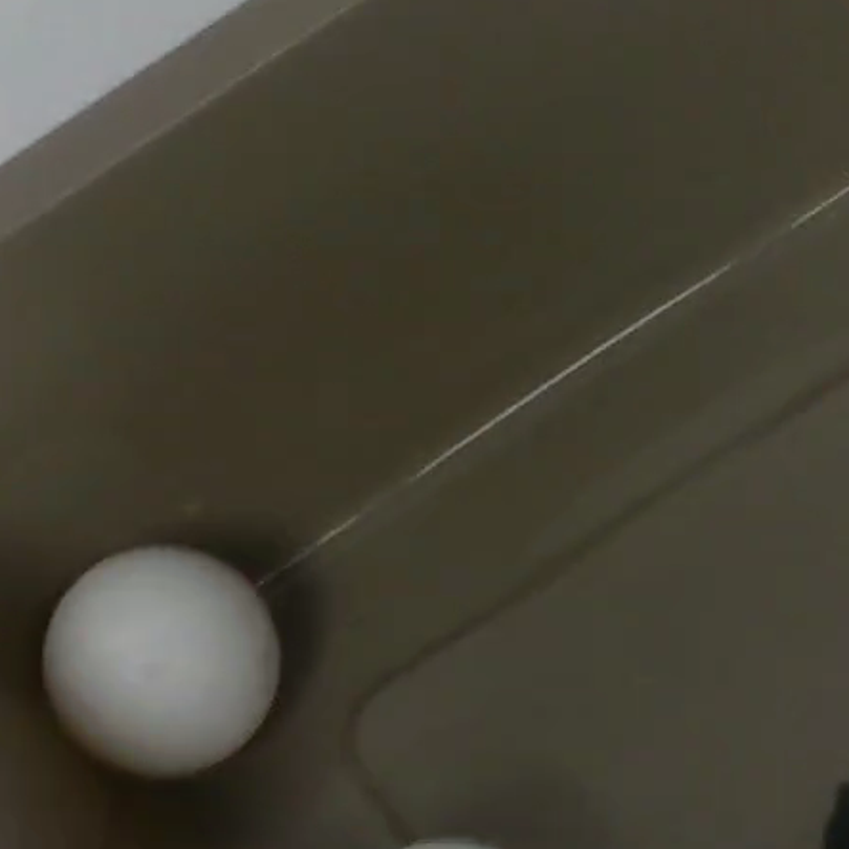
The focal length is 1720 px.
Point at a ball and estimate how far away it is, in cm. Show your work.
Location: (159, 633)
Edge pixels: (44, 662), (280, 662)
Size in pixels = 280 − 44 = 236 px
True size ≈ 3.8 cm
Depth = focal length × true size ÷ size in pixels = 1720 × 3.8 ÷ 236 = 27.7 cm
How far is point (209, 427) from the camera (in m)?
0.287
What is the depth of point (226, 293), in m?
0.272
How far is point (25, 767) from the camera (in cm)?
26.8
